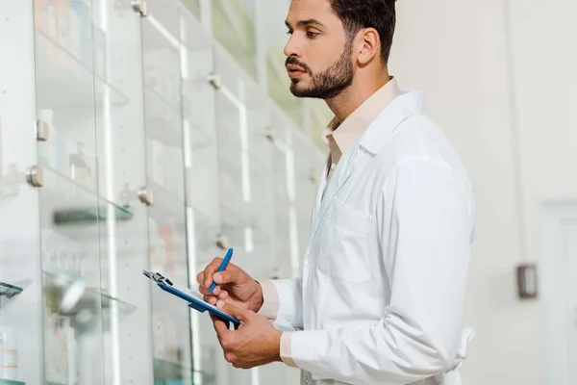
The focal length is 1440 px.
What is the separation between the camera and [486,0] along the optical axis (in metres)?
7.79

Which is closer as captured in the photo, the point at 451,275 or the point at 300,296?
the point at 451,275

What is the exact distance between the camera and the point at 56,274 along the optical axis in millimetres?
3388

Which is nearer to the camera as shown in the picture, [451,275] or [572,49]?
[451,275]

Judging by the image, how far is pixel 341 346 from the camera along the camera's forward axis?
2353 millimetres

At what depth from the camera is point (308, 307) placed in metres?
2.57

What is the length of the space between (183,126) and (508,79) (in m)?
3.33

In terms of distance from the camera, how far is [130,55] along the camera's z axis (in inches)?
164

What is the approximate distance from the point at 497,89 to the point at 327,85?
5.05m

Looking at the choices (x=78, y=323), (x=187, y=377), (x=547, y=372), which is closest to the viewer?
(x=78, y=323)

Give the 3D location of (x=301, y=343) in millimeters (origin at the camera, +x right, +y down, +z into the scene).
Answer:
(21, 248, 2369)

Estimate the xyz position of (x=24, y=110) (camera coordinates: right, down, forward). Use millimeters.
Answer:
(-601, -187, 3274)

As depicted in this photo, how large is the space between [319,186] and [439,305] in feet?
1.66

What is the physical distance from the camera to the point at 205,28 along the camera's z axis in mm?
5002

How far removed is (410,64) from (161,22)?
11.2 feet

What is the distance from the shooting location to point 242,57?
18.6 ft

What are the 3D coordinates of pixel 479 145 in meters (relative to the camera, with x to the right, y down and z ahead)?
(1.01, -0.25, 7.60)

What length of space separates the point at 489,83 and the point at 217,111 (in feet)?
9.30

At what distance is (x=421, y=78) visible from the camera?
7714 millimetres

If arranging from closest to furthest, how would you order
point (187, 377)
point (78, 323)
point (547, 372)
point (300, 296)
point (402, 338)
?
1. point (402, 338)
2. point (300, 296)
3. point (78, 323)
4. point (187, 377)
5. point (547, 372)

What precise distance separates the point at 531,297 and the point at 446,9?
5.38ft

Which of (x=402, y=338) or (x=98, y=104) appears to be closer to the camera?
(x=402, y=338)

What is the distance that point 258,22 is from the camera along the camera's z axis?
239 inches
